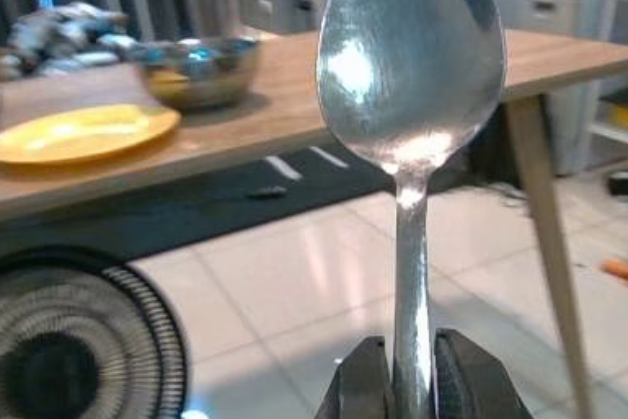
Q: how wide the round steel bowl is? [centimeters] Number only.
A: 12.9
